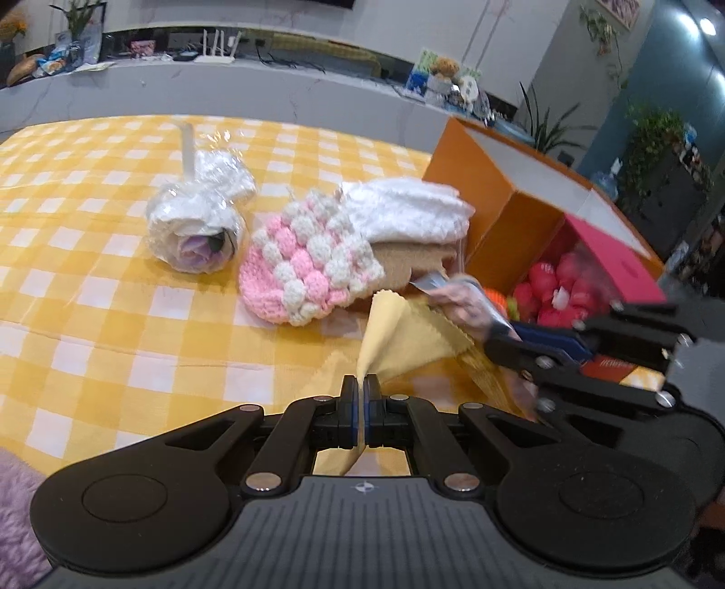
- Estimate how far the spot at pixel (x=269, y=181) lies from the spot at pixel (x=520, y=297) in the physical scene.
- Around 11.2 inches, point to point.
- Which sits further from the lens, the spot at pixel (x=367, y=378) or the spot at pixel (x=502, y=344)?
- The spot at pixel (x=502, y=344).
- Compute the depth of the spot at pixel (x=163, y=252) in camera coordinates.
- I'd estimate 8.4 inches.
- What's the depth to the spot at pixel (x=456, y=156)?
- About 13.7 inches from the camera.
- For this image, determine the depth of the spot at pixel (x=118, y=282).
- Somewhere near 7.9 inches.
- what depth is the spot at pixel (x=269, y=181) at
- That's 13.4 inches.
